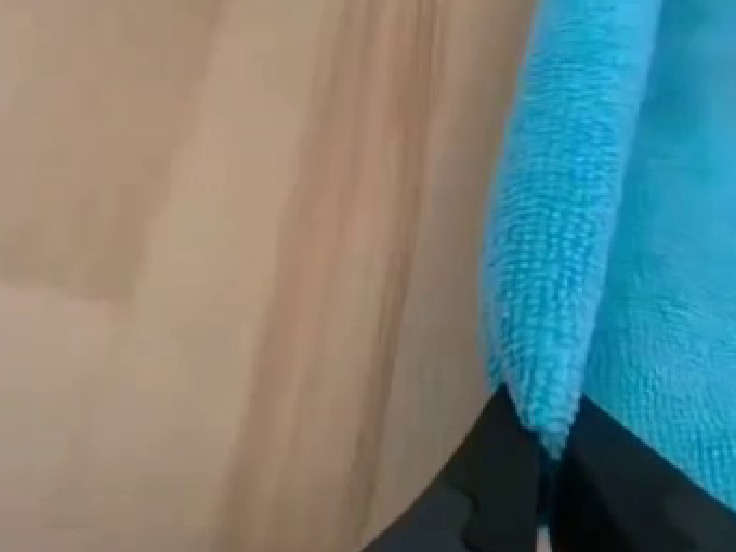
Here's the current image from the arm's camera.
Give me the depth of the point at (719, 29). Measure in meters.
Around 0.175 m.
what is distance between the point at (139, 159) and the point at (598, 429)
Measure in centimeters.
Around 9.6 cm.
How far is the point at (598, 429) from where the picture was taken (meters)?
Around 0.080 m.
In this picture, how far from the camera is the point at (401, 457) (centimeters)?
Around 12.4 cm.
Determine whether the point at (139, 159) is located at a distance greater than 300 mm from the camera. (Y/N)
N.
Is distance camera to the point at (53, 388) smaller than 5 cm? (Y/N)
N.
